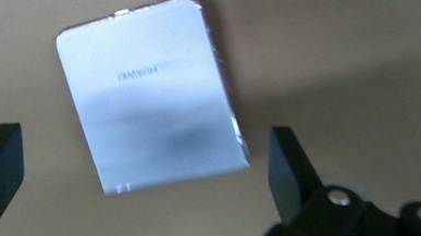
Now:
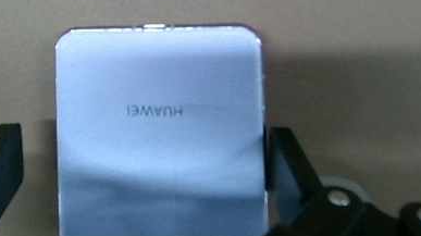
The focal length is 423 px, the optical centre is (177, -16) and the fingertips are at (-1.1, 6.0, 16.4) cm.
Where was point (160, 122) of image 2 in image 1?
[143, 81]
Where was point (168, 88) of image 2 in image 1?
[142, 55]
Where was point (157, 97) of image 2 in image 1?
[136, 63]
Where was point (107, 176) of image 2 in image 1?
[119, 134]
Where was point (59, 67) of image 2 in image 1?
[63, 61]
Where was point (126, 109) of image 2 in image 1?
[117, 76]
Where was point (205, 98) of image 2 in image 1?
[170, 56]
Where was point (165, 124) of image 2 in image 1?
[147, 81]
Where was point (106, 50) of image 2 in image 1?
[91, 39]
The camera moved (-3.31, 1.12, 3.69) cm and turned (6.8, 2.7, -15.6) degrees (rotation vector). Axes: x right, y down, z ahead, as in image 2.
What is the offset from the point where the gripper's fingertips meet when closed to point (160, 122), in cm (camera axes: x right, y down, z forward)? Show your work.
In image 1: (143, 81)
Lens distortion: small
With the camera's turn undone = (143, 81) rotated by (-6.8, -2.7, 15.6) degrees = (89, 120)
Parallax in x = 89 - 160 = -71 px
Pixels from centre = 89 - 177 = -88 px
Depth = (focal length · move right - pixels from centre · move ahead) / parallax = (423 · (-3.31) - (-88) · 3.69) / (-71) = (-1400.13 - (-324.72)) / (-71) = -1075.41 / (-71) = 15.1 cm
Right of the camera = (x - centre x) · depth / focal length = (160 - 177) · 15.1 / 423 = -0.6 cm
Down from the camera = (y - centre y) · depth / focal length = (122 - (-16)) · 15.1 / 423 = 4.9 cm
Offset = (right, down, depth) - fingertips = (-0.6, 4.9, 15.1) - (-1.1, 6.0, 16.4) = (0.5, -1.1, -1.3) cm
Between the fingers? maybe
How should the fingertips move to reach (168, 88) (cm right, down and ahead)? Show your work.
In image 1: (142, 55)
Lens distortion: small
With the camera's turn undone = (142, 55) rotated by (-6.8, -2.7, 15.6) degrees = (96, 93)
Parallax in x = 96 - 168 = -72 px
Pixels from centre = 96 - 177 = -81 px
Depth = (focal length · move right - pixels from centre · move ahead) / parallax = (423 · (-3.31) - (-81) · 3.69) / (-72) = (-1400.13 - (-298.89)) / (-72) = -1101.24 / (-72) = 15.3 cm
Right of the camera = (x - centre x) · depth / focal length = (168 - 177) · 15.3 / 423 = -0.3 cm
Down from the camera = (y - centre y) · depth / focal length = (88 - (-16)) · 15.3 / 423 = 3.8 cm
Offset = (right, down, depth) - fingertips = (-0.3, 3.8, 15.3) - (-1.1, 6.0, 16.4) = (0.8, -2.2, -1.1) cm
Between the fingers? no
